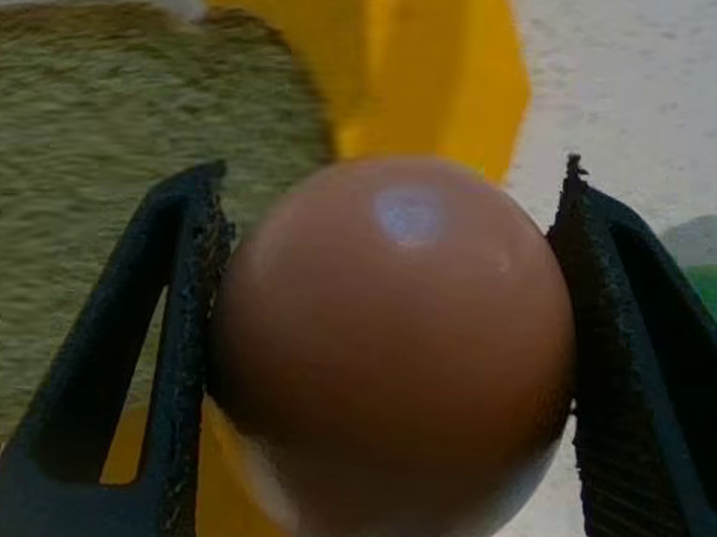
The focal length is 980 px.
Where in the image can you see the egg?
(391,358)

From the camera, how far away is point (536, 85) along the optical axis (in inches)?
12.46

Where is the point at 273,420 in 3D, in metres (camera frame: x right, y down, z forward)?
(-0.009, 0.016, 0.103)

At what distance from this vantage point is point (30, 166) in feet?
0.708

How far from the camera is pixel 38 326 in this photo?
224mm

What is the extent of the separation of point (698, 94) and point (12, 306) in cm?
24.7

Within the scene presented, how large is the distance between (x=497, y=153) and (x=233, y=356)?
0.608 ft

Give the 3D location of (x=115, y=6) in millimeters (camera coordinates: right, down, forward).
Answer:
(-55, -59, 216)

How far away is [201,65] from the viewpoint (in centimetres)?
22.6

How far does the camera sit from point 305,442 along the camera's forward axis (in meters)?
0.101

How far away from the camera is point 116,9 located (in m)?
0.216

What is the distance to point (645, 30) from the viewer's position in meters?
0.332

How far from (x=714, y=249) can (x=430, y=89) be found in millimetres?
149

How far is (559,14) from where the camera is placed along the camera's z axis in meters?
0.314
